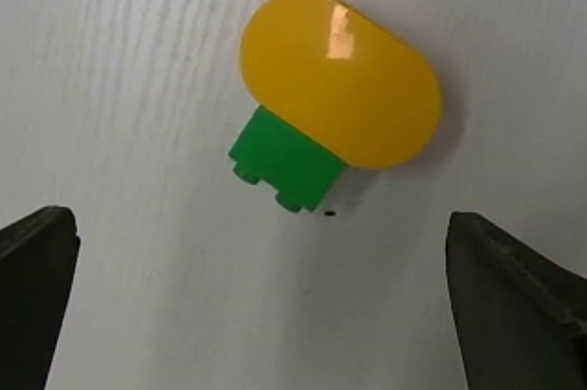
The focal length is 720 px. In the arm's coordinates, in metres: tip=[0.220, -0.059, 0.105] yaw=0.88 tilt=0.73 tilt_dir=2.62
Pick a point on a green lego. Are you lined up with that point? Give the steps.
Green lego: pixel (270, 151)
Where the gripper would land if lowered straight down: (302, 165)
Error right in the image ≈ -0.010 m
Error up in the image ≈ 0.004 m
Image right, in the arm's axes = (cos(yaw), sin(yaw)) = (cos(0.88), sin(0.88)) = (0.637, 0.771)
Image up, in the arm's axes = (-sin(yaw), cos(yaw)) = (-0.771, 0.637)
Move = error right · image right + error up · image up = -0.010 · (0.637, 0.771) + 0.004 · (-0.771, 0.637) = (-0.009, -0.005) m
Goal = tip + move = (0.220, -0.059) + (-0.009, -0.005) = (0.211, -0.064) m
Distance to move = √((-0.009)² + (-0.005)²) = 0.010 m
Lined up (within 0.02 m)? 0.010 < 0.02, so yes
